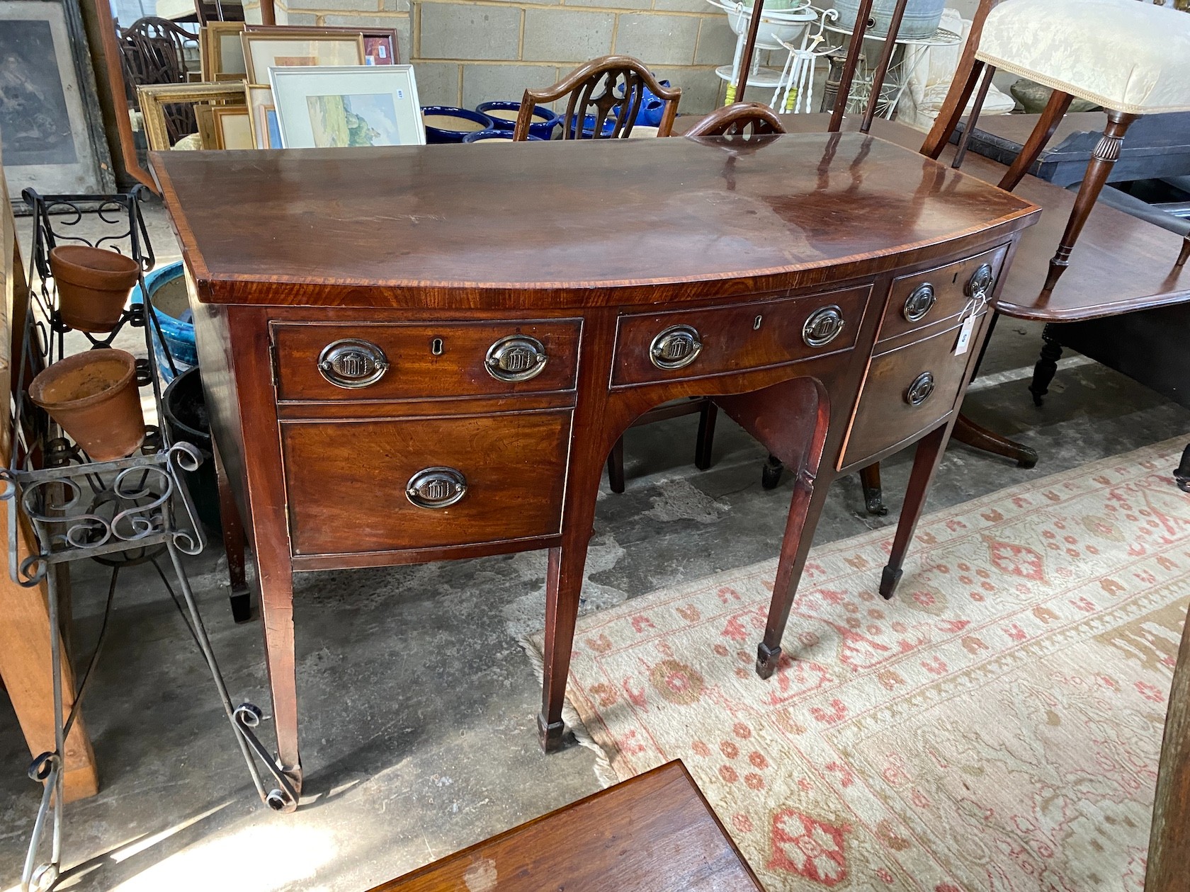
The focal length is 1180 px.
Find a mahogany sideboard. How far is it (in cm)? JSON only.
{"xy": [562, 341], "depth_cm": 158.7}
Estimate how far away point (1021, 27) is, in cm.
241.3
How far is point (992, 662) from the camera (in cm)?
233.0
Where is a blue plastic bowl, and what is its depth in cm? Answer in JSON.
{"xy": [169, 320], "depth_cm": 238.1}
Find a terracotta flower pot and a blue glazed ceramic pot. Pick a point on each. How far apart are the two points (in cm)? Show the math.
Terracotta flower pot: at (94, 401), depth ≈ 170.4 cm
Blue glazed ceramic pot: at (511, 113), depth ≈ 361.9 cm
Gap in the image plane ≈ 106.5 cm
Depth gap = 361.9 − 170.4 = 191.5 cm
Straight-line distance = √(gap in the image plane² + depth gap²) = √(106.5² + 191.5²) = 219.1 cm
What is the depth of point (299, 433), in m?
1.55
